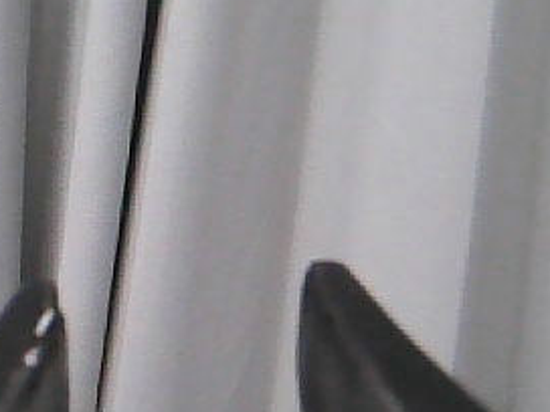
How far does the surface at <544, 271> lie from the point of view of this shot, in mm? Around 740 mm.
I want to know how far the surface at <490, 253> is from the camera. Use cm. Around 70.3 cm.
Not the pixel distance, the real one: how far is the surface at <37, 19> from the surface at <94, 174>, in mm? Around 111 mm.
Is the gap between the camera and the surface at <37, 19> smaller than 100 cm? Yep.
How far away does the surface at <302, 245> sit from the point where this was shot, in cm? Around 71.7 cm.
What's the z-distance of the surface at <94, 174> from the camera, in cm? Around 65.1 cm.
